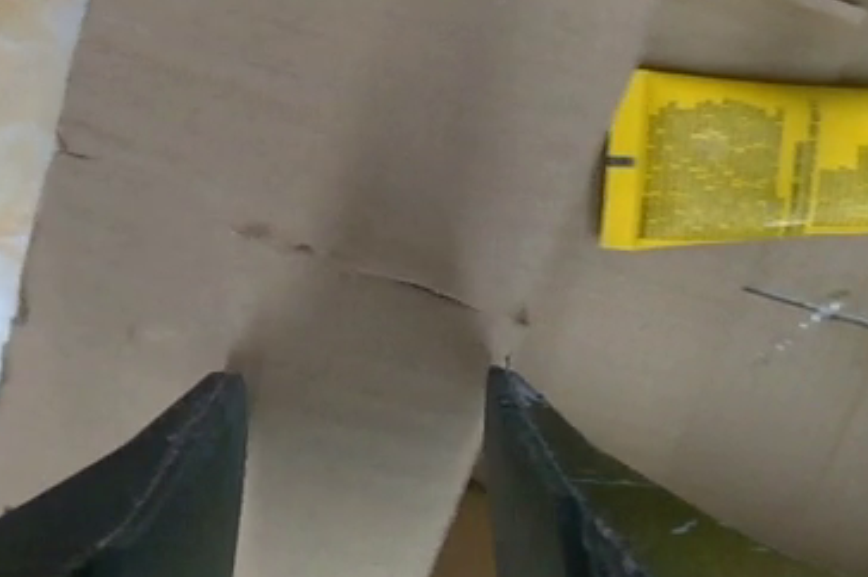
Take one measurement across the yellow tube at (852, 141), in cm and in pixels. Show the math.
Actual span ~ 3.6 cm
Opposite edges: (852, 89), (852, 232)
Span in pixels = 232 - 89 = 143 px
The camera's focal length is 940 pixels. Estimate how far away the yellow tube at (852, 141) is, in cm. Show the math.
Depth = focal length * actual span / span in pixels = 940 * 3.6 / 143 = 23.7 cm
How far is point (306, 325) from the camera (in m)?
0.15
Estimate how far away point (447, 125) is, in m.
0.15
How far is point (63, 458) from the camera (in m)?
0.16
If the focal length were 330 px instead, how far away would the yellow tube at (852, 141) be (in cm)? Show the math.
Depth = focal length * actual span / span in pixels = 330 * 3.6 / 143 = 8.3 cm
